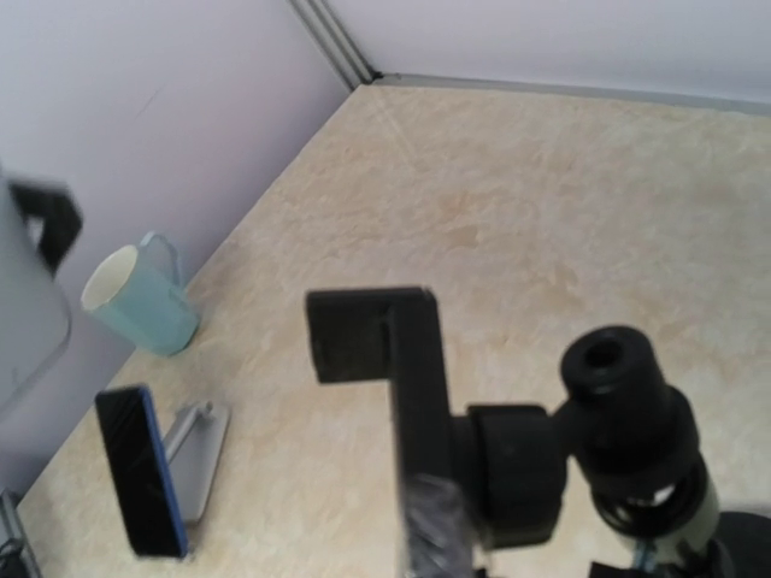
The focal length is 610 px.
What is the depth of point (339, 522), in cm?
43.1
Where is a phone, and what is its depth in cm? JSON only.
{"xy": [133, 440], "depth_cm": 47.4}
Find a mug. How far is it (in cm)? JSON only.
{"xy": [142, 304], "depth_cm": 59.9}
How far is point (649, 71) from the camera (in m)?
0.537
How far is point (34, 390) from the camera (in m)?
0.680
